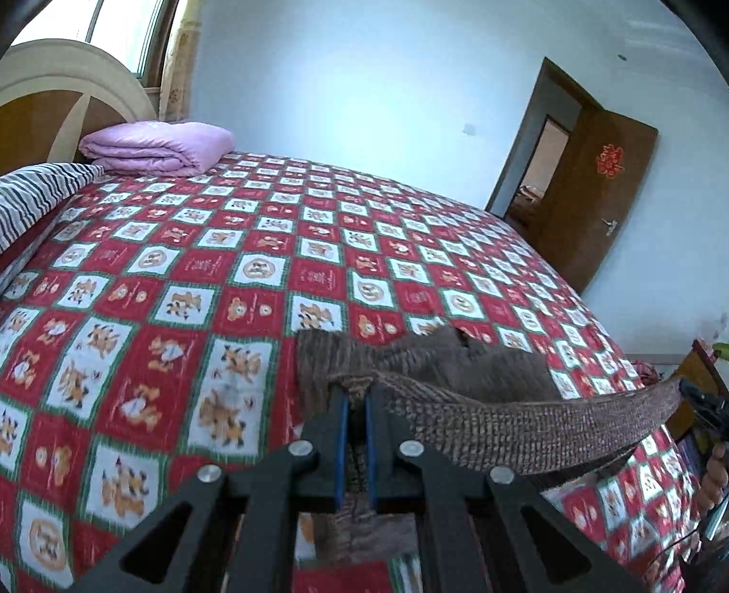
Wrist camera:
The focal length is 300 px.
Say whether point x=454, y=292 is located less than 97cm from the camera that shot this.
yep

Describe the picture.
In a bedroom, a gripper holds part of a greyish-brown knitted garment lying on a bed with a red and white patterned bedspread, with a folded lilac quilt near the headboard and a brown door in the background.

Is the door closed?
No, it's open.

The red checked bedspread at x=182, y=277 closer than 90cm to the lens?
yep

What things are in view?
A bed with a patterned bedspread, a knitted garment, a folded quilt, a striped pillow, a headboard, a window, a curtain, a door and gripper jaws.

